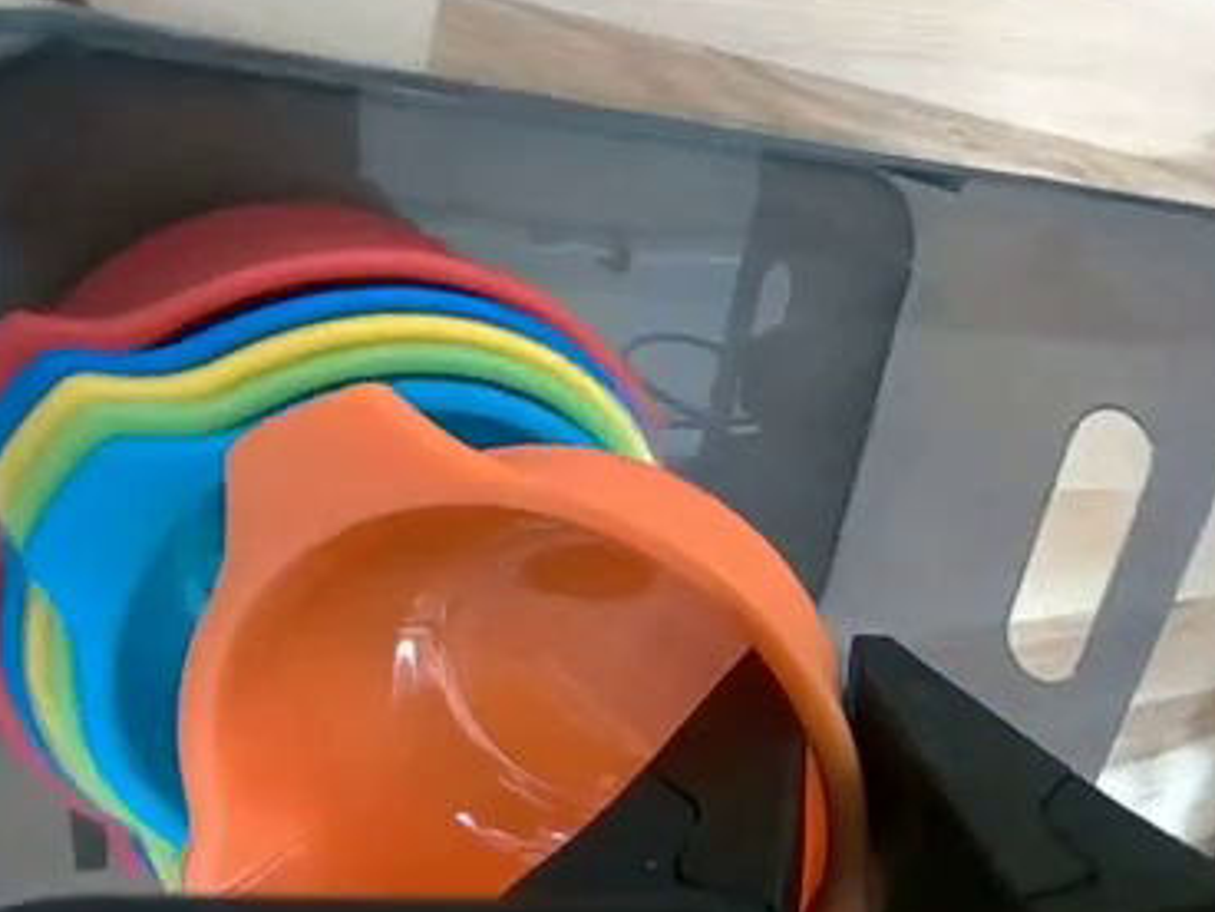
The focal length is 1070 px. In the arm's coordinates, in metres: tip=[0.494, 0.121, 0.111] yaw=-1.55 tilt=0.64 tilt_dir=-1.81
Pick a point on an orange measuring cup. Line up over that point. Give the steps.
Orange measuring cup: at (486, 612)
Going straight down, the gripper lands at: (423, 354)
Offset right in the image: about -0.027 m (measured parallel to the ground, though from here the point appears right of the landing spot)
Offset up in the image: about 0.007 m (measured parallel to the ground, though from here the point appears below the landing spot)
Image right, in the arm's axes = (cos(yaw), sin(yaw)) = (cos(-1.55), sin(-1.55)) = (0.021, -1.000)
Image up, in the arm's axes = (-sin(yaw), cos(yaw)) = (1.000, 0.021)
Move = offset right * image right + offset up * image up = -0.027 * (0.021, -1.000) + 0.007 * (1.000, 0.021) = (0.006, 0.027) m
Target = tip + move = (0.494, 0.121) + (0.006, 0.027) = (0.500, 0.148) m
Distance to move = sqrt(0.006^2 + 0.027^2) = 0.028 m
Lined up already (within 0.02 m)? 0.028 >= 0.02, so no
